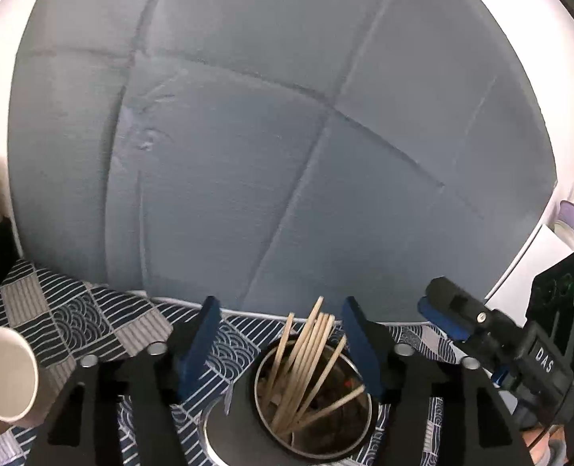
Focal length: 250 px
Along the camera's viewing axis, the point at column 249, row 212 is 26.4 cm out.
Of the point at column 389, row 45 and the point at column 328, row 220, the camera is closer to the point at column 389, row 45.
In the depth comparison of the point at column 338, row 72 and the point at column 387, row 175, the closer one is the point at column 338, row 72.
